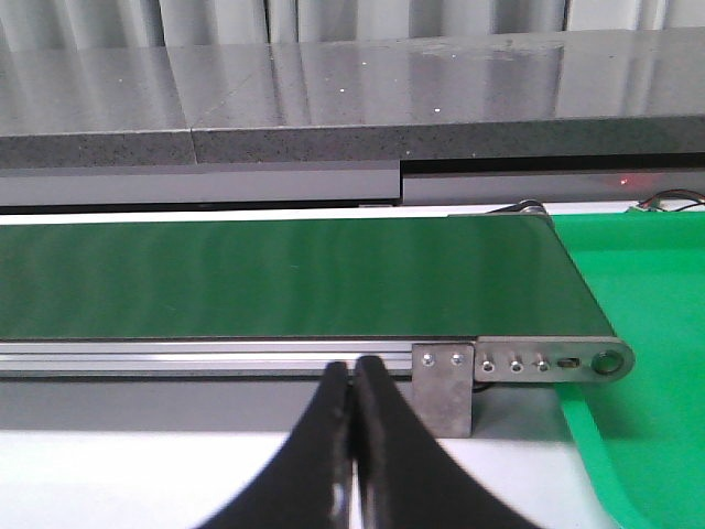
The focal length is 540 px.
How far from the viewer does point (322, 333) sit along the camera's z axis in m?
0.302

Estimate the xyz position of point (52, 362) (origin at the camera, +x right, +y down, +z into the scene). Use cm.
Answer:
(-17.1, 6.3, 31.5)

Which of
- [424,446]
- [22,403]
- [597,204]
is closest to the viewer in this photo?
[424,446]

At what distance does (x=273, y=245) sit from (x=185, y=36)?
976 mm

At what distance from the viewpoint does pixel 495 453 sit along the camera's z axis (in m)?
0.312

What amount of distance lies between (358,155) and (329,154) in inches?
1.20

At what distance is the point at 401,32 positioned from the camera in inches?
45.85

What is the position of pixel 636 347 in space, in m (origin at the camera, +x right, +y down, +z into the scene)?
(0.199, 0.066, 0.379)

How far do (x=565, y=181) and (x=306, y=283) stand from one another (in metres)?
0.373

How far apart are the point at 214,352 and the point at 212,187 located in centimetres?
34.4

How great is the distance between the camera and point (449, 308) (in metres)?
0.316

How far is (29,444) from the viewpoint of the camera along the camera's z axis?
334mm

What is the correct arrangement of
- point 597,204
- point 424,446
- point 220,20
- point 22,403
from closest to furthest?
point 424,446
point 22,403
point 597,204
point 220,20

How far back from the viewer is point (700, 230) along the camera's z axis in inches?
19.07

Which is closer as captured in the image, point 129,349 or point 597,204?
point 129,349

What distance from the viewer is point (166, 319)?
1.050 ft

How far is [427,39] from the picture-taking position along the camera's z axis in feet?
3.494

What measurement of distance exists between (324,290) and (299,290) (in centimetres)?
1.6

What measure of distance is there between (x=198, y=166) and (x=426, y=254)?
33.0 centimetres

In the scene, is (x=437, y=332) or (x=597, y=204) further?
(x=597, y=204)

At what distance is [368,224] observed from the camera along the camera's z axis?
1.359 feet

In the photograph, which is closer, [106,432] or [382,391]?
[382,391]

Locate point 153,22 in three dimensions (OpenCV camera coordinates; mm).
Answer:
(-423, -497, 1186)
